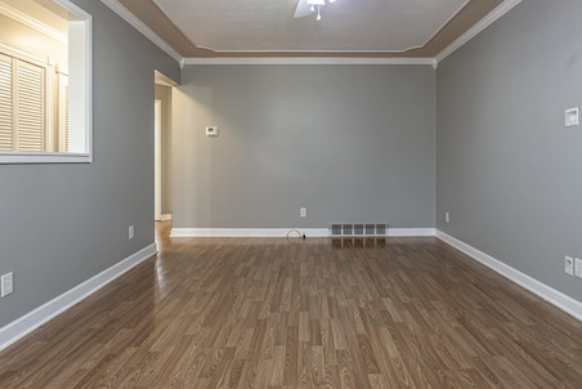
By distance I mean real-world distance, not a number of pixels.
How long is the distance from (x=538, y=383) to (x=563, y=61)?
212 cm

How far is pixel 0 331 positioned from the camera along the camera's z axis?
221 centimetres

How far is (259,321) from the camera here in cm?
253

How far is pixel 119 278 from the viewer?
137 inches

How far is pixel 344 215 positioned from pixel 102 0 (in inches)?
146

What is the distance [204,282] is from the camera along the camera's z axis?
3363 mm

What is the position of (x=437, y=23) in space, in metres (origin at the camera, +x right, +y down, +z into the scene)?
(1.54, -1.79, 3.73)

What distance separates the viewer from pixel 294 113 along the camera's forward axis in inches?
204

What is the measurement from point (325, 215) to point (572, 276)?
3125mm

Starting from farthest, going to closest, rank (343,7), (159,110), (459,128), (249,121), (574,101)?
(159,110)
(249,121)
(459,128)
(343,7)
(574,101)

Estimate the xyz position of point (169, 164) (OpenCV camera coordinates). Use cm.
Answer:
(-221, -57, 689)

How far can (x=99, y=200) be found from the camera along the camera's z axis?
3.23 metres

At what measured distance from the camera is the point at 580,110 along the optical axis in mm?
2364

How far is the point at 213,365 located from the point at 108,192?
6.67ft

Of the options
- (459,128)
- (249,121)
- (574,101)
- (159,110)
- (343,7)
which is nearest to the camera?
(574,101)

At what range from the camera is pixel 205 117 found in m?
5.25

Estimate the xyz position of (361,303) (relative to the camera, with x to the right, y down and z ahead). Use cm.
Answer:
(53, 81, 280)

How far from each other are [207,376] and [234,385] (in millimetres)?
166

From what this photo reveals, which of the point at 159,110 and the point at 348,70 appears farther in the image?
the point at 159,110

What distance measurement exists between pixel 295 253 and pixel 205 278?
1.24 m

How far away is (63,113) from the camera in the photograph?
4.99m

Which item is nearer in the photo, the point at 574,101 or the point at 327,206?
the point at 574,101
